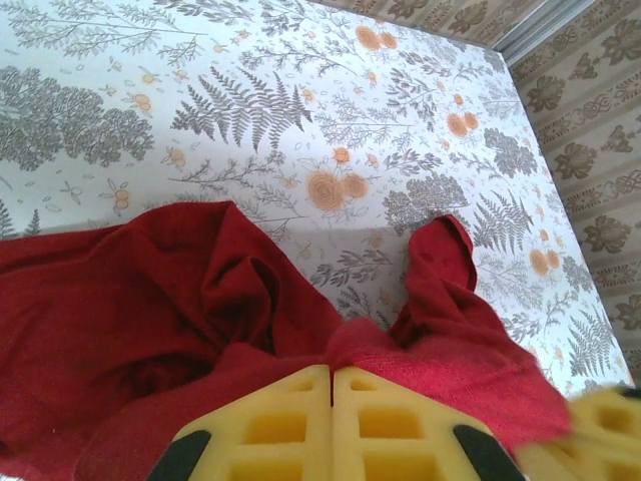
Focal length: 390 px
Prompt: Estimate the distance between the camera and the spot at x=624, y=447.
Response: About 12.0 centimetres.

Prompt: What is the depth value of the spot at x=587, y=205?
Response: Approximately 68.7 centimetres.

Prompt: How far does the camera sit from the spot at x=127, y=210?
Response: Looks like 31.4 centimetres.

Prompt: Say whether the spot at x=444, y=228 sits closer to the lens than the spot at x=58, y=231 does.
Response: Nope.

Prompt: Is the spot at x=385, y=88 farther from the camera than the spot at x=99, y=283?
Response: Yep.

Prompt: Measure the spot at x=624, y=447 to the spot at x=58, y=231, straight line.
Response: ~34.0 centimetres

